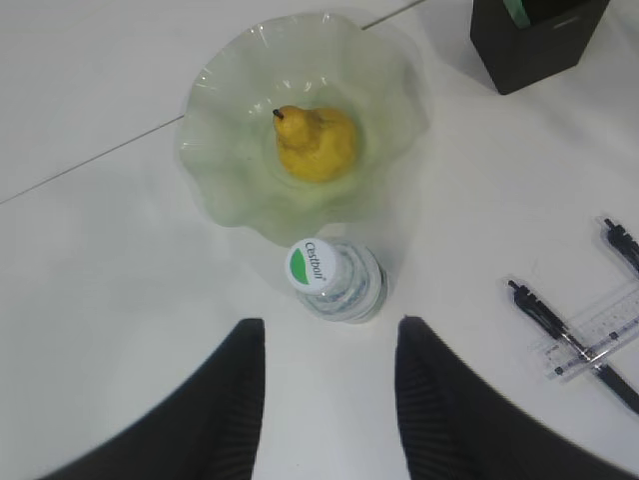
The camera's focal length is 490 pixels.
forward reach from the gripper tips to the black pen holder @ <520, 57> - 0.31 m
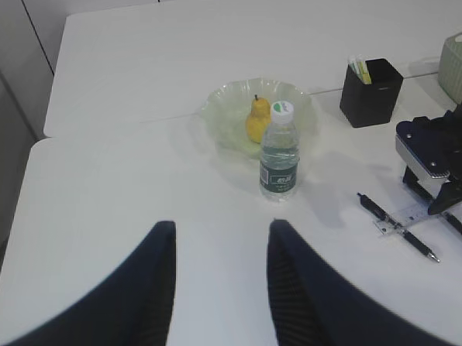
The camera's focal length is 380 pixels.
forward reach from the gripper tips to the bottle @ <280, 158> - 0.41 m
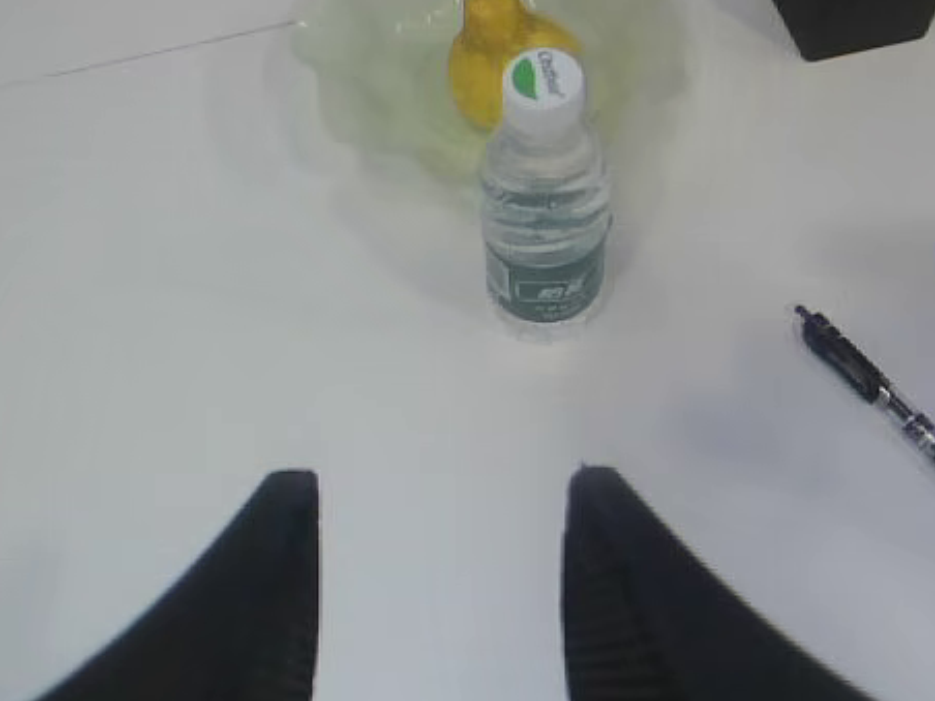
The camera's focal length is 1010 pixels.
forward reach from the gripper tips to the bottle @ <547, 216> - 0.31 m
